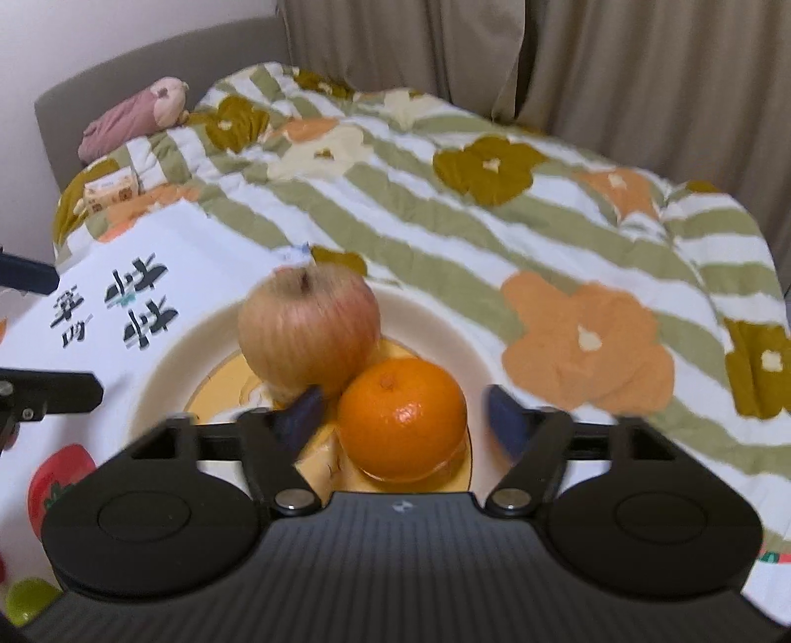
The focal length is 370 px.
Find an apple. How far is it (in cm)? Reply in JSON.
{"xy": [309, 327], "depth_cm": 15.9}
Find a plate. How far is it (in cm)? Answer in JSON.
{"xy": [163, 366], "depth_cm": 17.7}
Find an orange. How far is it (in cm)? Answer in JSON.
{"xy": [402, 418], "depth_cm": 12.2}
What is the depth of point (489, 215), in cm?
65.9
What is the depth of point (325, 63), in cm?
132.5
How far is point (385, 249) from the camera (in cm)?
60.9
